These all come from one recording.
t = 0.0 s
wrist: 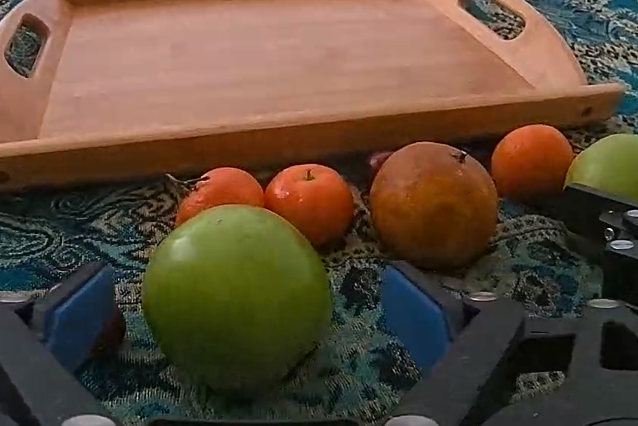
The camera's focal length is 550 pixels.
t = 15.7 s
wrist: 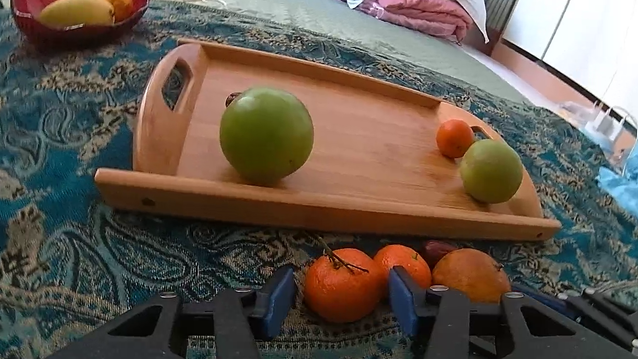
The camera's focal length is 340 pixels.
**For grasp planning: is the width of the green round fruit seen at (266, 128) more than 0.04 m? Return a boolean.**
true

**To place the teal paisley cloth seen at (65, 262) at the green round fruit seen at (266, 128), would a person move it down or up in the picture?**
up

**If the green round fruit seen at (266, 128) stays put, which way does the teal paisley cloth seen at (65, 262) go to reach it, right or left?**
right

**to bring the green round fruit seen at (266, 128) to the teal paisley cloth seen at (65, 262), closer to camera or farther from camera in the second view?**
closer

